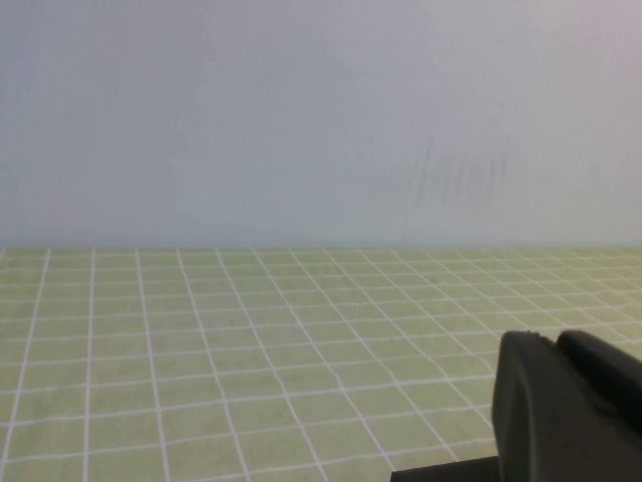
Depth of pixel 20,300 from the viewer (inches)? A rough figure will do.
approx. 24 in
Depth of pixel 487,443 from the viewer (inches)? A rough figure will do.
approx. 18 in
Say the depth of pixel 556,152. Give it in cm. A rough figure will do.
approx. 92 cm
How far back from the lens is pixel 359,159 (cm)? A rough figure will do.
approx. 83 cm
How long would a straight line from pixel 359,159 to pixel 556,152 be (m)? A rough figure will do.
approx. 0.32 m
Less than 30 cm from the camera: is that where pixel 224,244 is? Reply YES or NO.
NO
